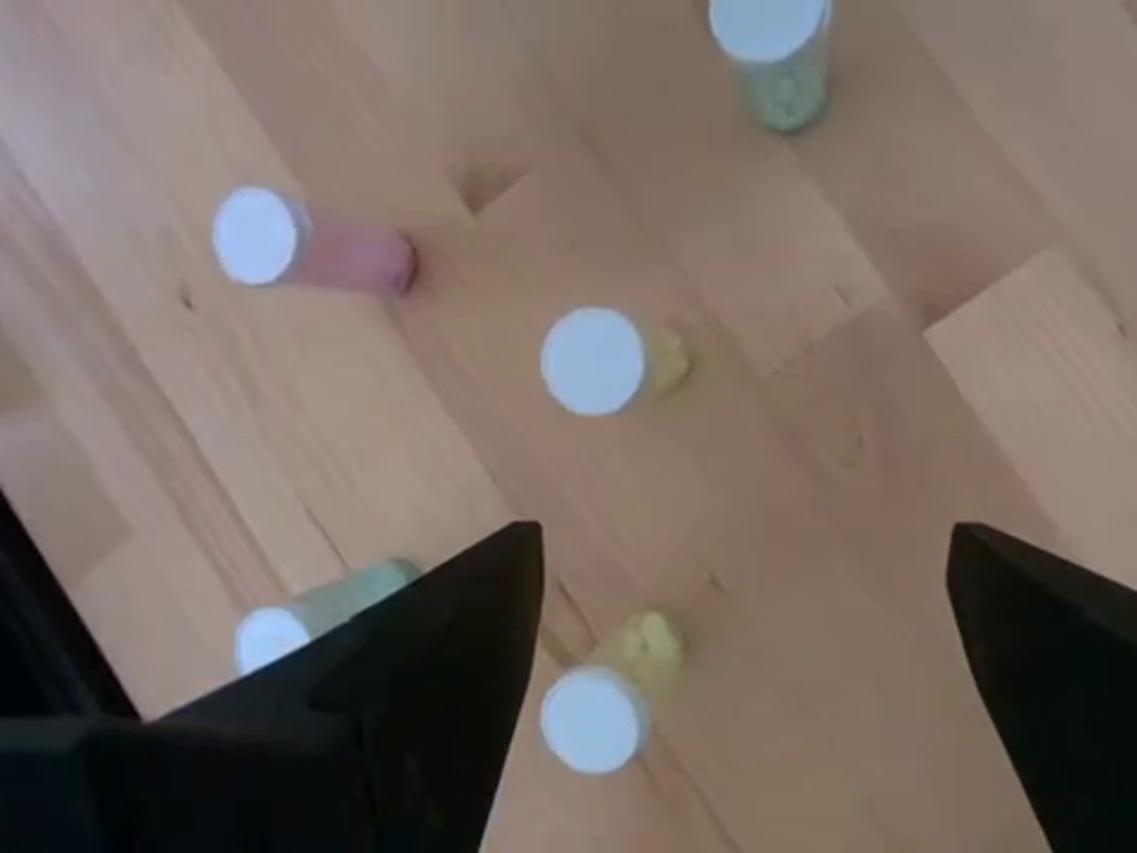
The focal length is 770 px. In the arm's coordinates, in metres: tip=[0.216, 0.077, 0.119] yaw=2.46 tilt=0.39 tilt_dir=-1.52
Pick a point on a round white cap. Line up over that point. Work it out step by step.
Round white cap: pixel (591, 347)
Going straight down, the gripper lands at: (835, 455)
Gap right in the picture ≈ -0.054 m
Gap up in the picture ≈ 0.031 m
Picture right, in the arm's axes = (cos(yaw), sin(yaw)) = (cos(2.46), sin(2.46)) = (-0.777, 0.630)
Picture up, in the arm's axes = (-sin(yaw), cos(yaw)) = (-0.630, -0.777)
Move = gap right × picture right + gap up × picture up = -0.054 × (-0.777, 0.630) + 0.031 × (-0.630, -0.777) = (0.022, -0.058) m
Target = tip + move = (0.216, 0.077) + (0.022, -0.058) = (0.238, 0.019) m
Length of the move = √(0.022² + (-0.058)²) = 0.062 m
Lined up to begin with (within 0.02 m)? 0.062 ≥ 0.02, so no
